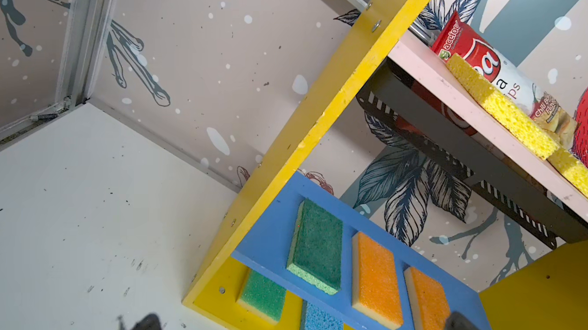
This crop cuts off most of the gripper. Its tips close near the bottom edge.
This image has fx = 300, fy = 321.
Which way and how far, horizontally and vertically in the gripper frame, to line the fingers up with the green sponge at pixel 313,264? right 0.019 m, down 0.192 m
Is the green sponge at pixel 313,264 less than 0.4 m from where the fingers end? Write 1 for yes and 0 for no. 1
